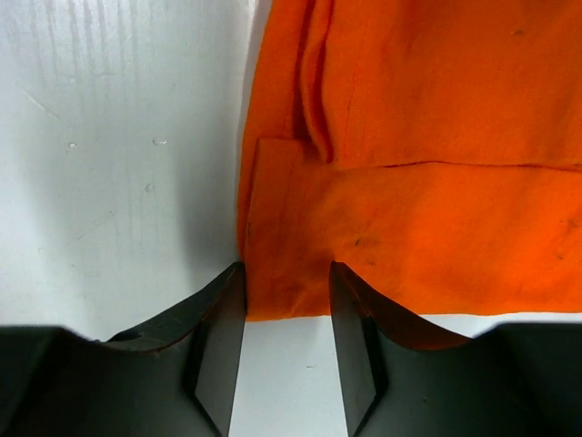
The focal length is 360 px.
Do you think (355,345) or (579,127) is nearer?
(355,345)

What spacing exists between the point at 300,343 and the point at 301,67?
0.129m

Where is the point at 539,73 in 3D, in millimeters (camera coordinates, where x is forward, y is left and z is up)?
(130, -92, 53)

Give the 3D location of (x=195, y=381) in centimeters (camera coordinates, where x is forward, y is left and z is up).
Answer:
(6.8, 1.8, -3.2)

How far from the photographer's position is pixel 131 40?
102 millimetres

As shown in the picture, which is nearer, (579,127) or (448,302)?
(579,127)

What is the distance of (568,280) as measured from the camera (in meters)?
0.188

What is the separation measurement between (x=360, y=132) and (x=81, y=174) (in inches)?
3.77

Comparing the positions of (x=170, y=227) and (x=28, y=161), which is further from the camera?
(x=170, y=227)

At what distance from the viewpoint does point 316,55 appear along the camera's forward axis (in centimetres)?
11.3

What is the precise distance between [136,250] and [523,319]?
21.3cm

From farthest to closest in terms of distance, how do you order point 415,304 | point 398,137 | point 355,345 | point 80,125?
point 415,304 → point 398,137 → point 80,125 → point 355,345

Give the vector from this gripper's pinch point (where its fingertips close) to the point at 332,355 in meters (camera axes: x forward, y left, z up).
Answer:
(0.041, -0.024, -0.053)

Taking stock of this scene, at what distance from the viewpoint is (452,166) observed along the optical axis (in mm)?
143

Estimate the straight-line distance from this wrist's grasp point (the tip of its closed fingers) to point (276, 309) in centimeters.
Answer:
2.3

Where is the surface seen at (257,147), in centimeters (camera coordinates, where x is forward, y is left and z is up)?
(12.4, 1.0, 2.4)

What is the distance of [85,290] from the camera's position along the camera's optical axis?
0.140 meters

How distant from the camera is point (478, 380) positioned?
1.39 inches

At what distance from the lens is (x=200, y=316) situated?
0.282 ft

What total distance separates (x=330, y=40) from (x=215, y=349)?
0.313ft

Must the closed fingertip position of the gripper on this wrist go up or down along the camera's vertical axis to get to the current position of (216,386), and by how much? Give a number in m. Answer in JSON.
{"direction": "down", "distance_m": 0.020}

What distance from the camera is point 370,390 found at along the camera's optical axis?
0.223ft

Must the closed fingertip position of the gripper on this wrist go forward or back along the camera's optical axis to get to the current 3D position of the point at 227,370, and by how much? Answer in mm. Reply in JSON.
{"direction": "back", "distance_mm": 46}

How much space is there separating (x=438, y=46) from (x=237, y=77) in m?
0.068

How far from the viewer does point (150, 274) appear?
0.465 ft

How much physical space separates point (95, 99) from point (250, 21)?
53 mm

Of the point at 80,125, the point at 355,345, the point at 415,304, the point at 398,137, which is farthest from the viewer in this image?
the point at 415,304
